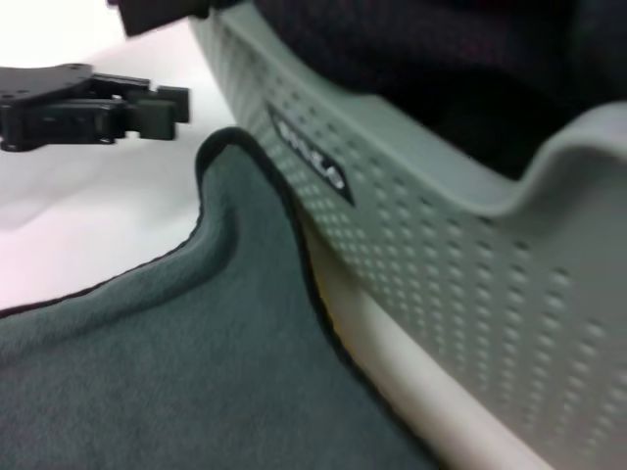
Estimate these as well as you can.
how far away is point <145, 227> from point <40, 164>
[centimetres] 12.7 centimetres.
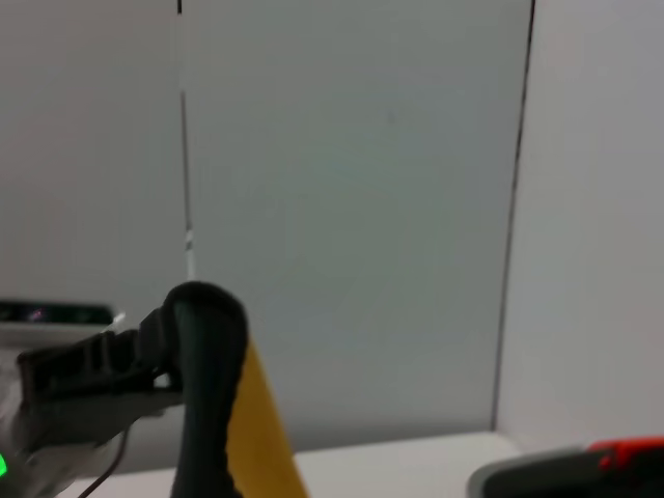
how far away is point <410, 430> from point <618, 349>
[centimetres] 32.0 centimetres.
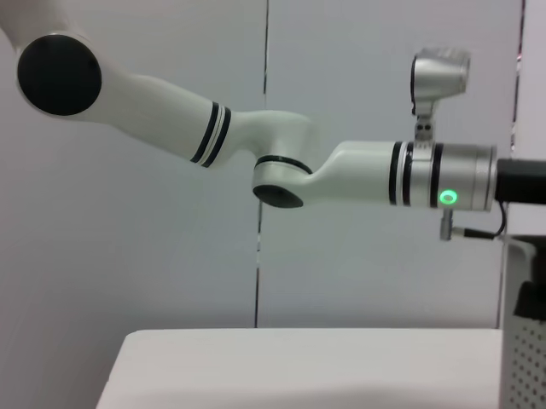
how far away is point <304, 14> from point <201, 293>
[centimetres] 46.6 centimetres.
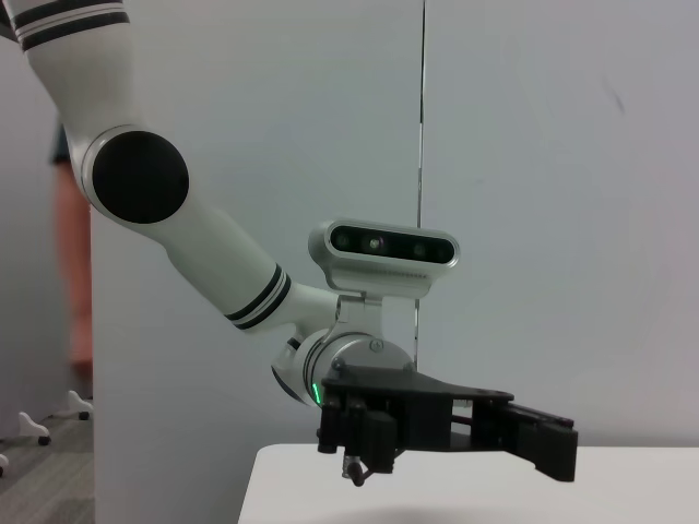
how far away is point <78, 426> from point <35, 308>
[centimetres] 68.2 centimetres.
